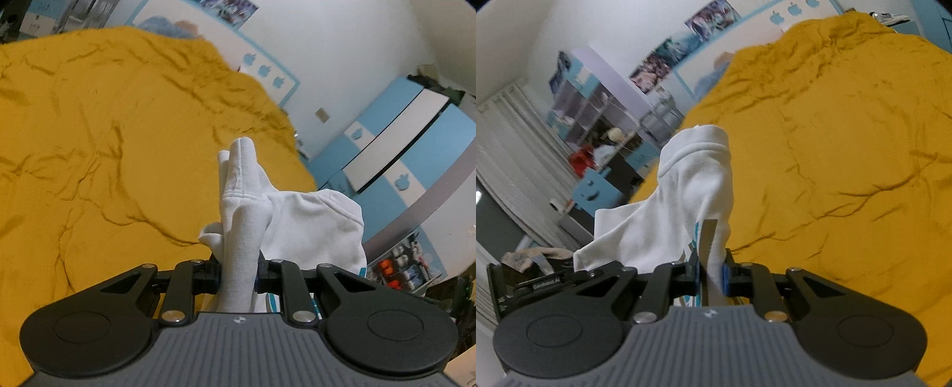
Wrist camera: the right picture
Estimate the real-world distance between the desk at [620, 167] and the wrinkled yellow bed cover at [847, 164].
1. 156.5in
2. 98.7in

2.

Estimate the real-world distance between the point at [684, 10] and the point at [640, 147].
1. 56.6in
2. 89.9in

1.

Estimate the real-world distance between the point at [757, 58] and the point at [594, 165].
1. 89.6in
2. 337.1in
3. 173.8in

1.

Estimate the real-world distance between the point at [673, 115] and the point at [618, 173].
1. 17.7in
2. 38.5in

2.

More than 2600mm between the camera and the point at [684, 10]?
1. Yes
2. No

2.

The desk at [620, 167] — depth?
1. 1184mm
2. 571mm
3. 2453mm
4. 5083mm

3.

